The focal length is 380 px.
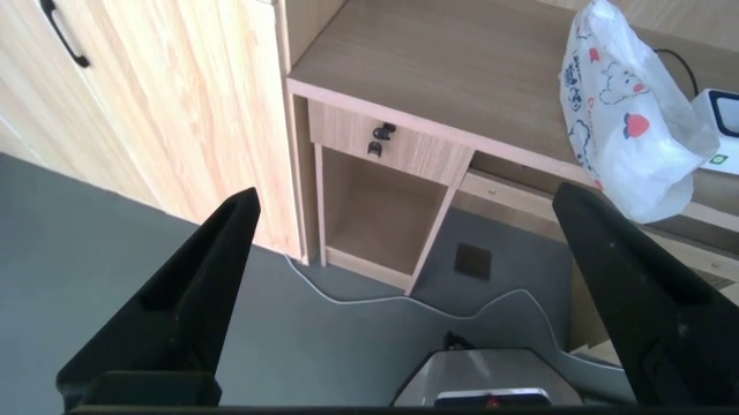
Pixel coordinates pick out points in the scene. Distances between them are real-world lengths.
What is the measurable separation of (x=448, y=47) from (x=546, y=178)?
0.959ft

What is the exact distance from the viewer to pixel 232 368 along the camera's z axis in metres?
1.009

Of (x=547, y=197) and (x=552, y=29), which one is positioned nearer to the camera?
(x=547, y=197)

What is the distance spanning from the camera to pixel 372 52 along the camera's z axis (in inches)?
25.62

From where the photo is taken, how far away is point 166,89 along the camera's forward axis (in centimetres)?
70.0

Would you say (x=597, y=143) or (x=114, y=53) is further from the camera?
(x=114, y=53)

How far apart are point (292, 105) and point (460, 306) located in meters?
0.806

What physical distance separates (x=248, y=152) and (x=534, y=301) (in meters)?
0.956

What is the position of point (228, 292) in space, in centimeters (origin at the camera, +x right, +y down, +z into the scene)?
(-4.1, 2.2, 10.9)

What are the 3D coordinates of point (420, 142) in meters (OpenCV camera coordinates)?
(0.084, -0.120, 0.619)

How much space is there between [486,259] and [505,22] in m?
0.740

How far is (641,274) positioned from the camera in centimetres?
8.9

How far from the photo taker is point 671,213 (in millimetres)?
502

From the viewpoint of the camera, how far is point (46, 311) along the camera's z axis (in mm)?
1042

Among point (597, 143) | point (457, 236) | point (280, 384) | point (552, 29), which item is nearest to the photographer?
point (597, 143)

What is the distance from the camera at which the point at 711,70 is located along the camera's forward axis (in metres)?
0.732

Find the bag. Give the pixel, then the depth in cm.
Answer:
[629, 115], 44.6 cm

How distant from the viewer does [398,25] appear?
0.708 m
